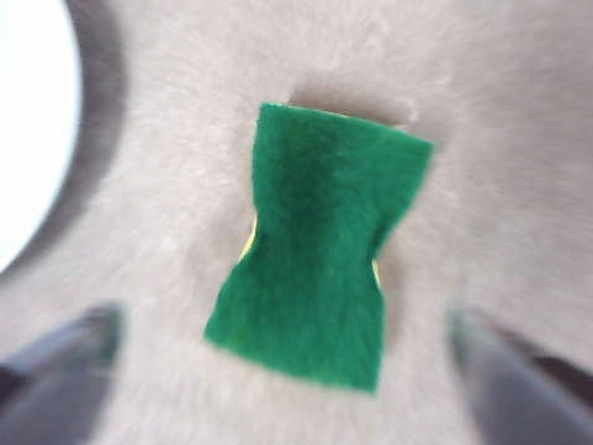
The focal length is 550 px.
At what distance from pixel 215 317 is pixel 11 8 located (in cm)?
16.2

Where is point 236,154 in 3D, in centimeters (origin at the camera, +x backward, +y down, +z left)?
(-24.6, -3.0, 2.7)

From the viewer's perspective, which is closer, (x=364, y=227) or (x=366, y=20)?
(x=364, y=227)

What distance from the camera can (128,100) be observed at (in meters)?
0.25

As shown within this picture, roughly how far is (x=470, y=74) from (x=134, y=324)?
18.4 cm

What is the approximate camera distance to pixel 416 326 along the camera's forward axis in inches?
9.52

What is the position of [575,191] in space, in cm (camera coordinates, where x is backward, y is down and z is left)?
(-24.3, -1.3, -12.0)

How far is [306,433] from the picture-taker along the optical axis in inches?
9.48

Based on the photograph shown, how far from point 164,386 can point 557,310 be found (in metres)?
0.17

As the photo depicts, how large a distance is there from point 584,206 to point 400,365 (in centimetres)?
10.5

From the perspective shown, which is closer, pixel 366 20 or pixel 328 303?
pixel 328 303

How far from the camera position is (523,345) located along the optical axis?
0.11m

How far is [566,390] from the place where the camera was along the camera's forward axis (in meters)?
0.09

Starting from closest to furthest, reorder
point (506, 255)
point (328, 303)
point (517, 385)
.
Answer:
1. point (517, 385)
2. point (328, 303)
3. point (506, 255)

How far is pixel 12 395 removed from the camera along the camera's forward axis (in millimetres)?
86

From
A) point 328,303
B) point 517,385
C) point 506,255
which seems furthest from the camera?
point 506,255

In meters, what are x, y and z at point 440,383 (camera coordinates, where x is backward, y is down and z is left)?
(-0.241, 0.069, -0.061)

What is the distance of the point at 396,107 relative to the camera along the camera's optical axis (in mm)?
245

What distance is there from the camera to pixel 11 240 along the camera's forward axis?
0.22 m

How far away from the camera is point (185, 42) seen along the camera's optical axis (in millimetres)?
248

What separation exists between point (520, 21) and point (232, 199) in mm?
150

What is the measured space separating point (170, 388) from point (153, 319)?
0.100 ft
